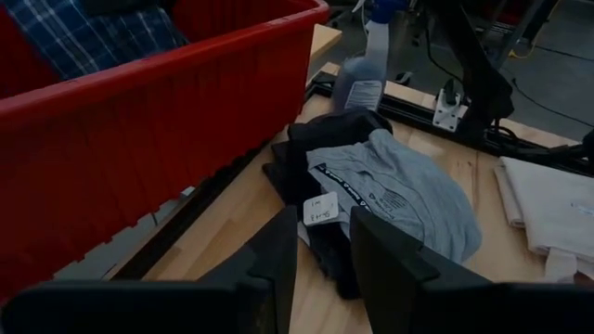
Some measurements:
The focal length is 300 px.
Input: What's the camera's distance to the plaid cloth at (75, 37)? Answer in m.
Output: Roughly 0.377 m.
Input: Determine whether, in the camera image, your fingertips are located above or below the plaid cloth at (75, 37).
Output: Below.
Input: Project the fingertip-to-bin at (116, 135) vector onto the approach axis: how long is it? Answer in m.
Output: Roughly 0.188 m.
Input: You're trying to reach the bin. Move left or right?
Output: Left.
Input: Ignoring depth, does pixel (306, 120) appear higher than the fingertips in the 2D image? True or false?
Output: True.
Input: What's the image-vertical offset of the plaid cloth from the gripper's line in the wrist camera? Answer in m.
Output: Up 0.085 m.
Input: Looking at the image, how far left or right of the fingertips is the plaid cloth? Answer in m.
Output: Left 0.295 m.
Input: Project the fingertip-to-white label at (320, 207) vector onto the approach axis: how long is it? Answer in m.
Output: Roughly 0.242 m.
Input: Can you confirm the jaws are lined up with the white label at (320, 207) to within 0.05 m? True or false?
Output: False.
